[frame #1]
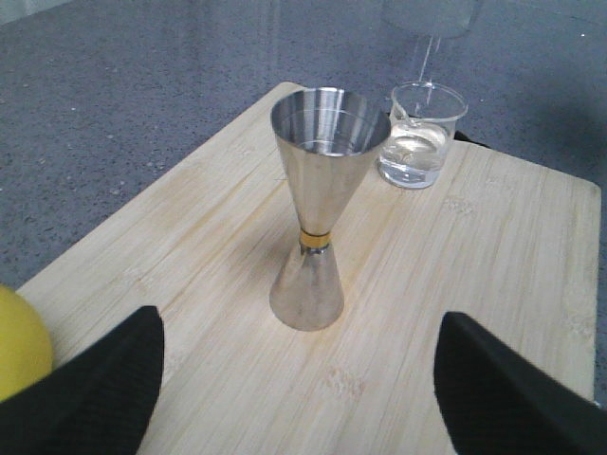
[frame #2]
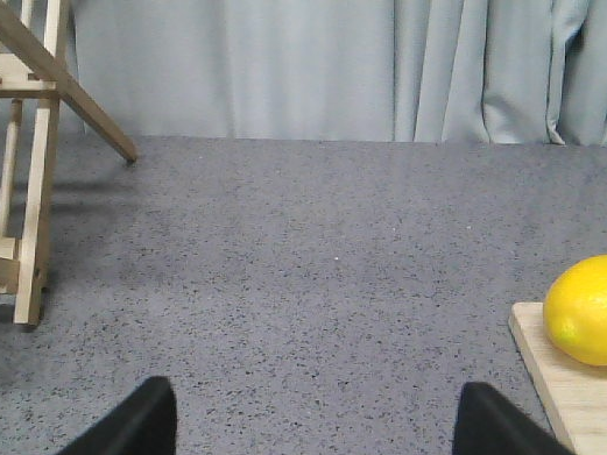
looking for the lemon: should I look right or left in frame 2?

right

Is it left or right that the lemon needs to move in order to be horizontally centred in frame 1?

right

